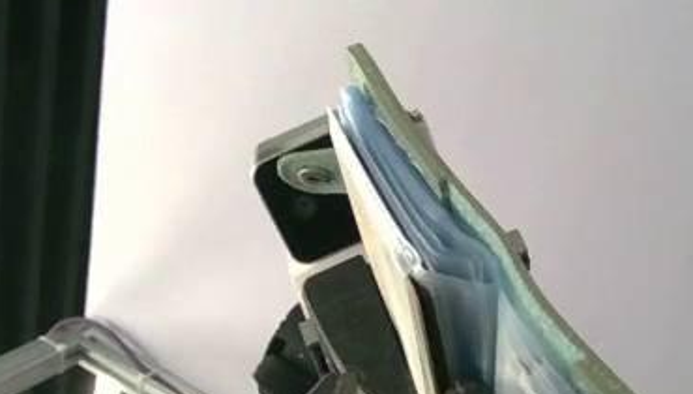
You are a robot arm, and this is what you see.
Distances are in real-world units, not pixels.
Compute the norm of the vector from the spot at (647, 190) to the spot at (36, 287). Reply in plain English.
Approximately 229.5 centimetres.
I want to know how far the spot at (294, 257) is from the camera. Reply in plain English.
It's 28.8 centimetres away.
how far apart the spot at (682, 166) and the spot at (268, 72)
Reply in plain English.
Just about 34.2 centimetres.
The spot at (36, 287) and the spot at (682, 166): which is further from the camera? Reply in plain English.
The spot at (36, 287), I'd say.
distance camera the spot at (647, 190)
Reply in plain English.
Estimated at 56.7 centimetres.
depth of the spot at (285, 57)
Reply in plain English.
It's roughly 68.8 centimetres from the lens.
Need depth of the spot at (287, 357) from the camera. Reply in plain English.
I'd estimate 34.0 centimetres.
